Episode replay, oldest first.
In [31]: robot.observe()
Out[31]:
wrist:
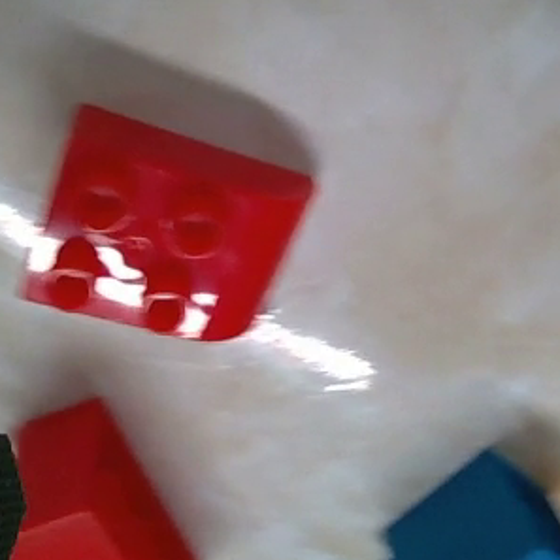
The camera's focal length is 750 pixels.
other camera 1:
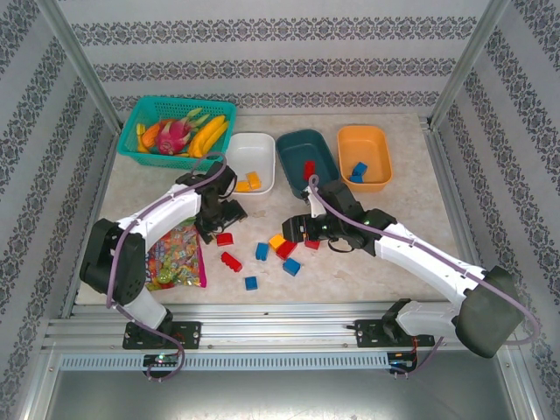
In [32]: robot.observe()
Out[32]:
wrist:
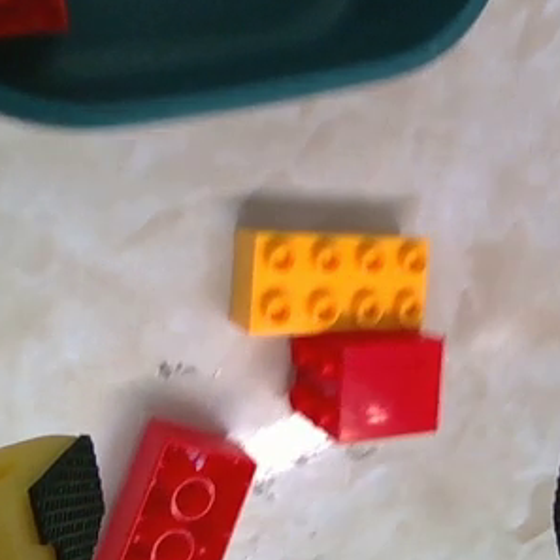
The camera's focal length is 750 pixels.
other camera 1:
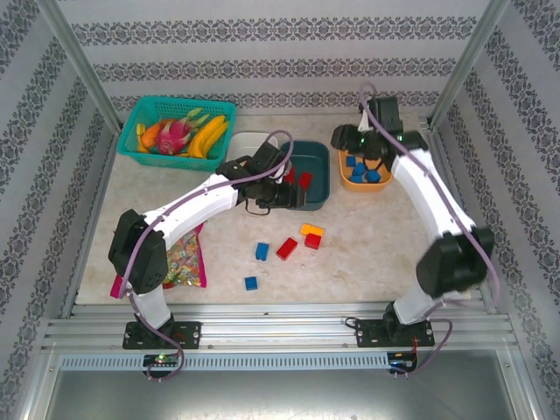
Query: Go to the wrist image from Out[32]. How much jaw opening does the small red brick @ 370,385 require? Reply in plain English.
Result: About 0.034 metres, judging by the image.
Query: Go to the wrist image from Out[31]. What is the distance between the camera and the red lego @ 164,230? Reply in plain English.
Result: Looks like 0.125 metres.
